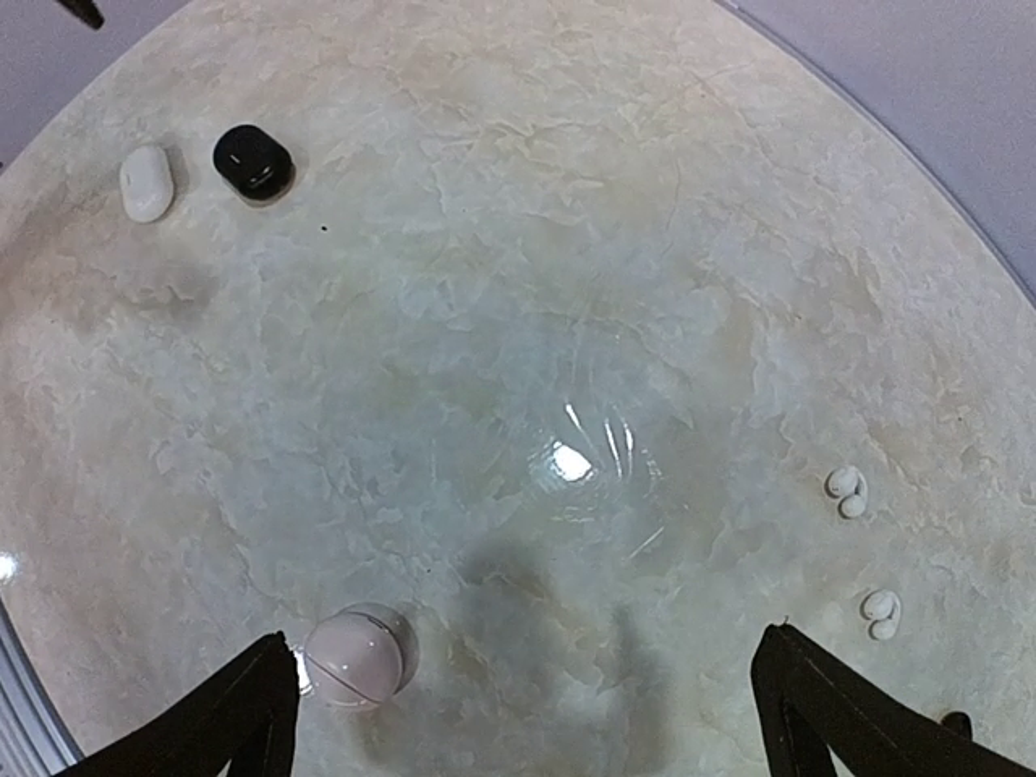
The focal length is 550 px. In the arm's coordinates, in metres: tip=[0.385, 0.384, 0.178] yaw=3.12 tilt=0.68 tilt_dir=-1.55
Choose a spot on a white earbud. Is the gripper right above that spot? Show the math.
White earbud: pixel (847, 484)
Going straight down, the gripper lands at: (538, 582)
Offset right in the image ≈ 0.164 m
Offset up in the image ≈ 0.037 m
Image right, in the arm's axes = (cos(yaw), sin(yaw)) = (cos(3.12), sin(3.12)) = (-1.000, 0.022)
Image up, in the arm's axes = (-sin(yaw), cos(yaw)) = (-0.022, -1.000)
Move = offset right × image right + offset up × image up = 0.164 × (-1.000, 0.022) + 0.037 × (-0.022, -1.000) = (-0.165, -0.033) m
New position = tip + move = (0.385, 0.384) + (-0.165, -0.033) = (0.220, 0.351) m
Distance to move = √((-0.165)² + (-0.033)²) = 0.168 m
Lined up (within 0.02 m)? 0.168 ≥ 0.02, so no
